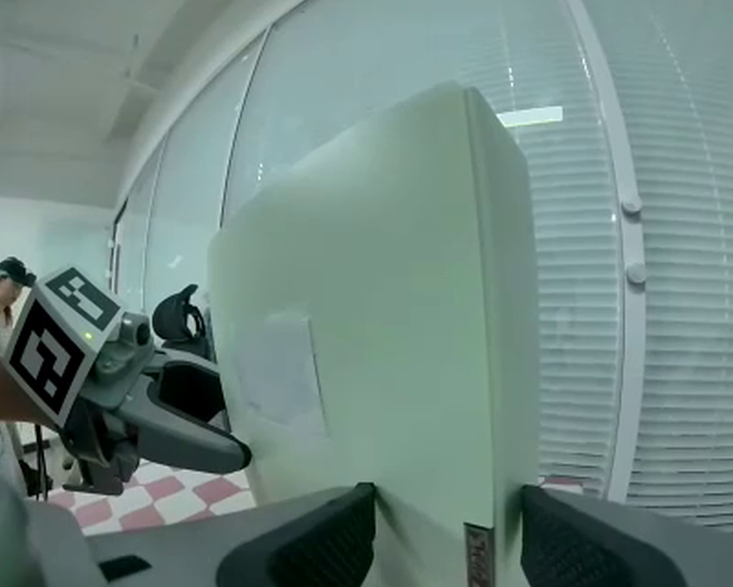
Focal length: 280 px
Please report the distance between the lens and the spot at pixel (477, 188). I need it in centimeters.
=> 8 cm
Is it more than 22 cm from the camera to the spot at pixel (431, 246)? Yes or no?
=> no
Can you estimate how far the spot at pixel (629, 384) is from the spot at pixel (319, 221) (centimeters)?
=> 45 cm
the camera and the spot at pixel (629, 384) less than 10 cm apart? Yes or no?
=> no
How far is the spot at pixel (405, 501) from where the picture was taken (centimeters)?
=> 9 cm
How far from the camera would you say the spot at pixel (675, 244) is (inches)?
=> 10 in
